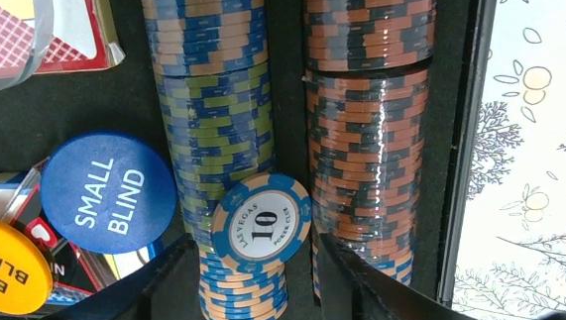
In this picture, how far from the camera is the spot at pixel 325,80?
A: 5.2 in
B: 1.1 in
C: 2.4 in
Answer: A
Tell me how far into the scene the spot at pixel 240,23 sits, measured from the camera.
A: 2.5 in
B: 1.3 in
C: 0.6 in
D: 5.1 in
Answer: D
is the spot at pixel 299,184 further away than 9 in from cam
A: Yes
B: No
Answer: B
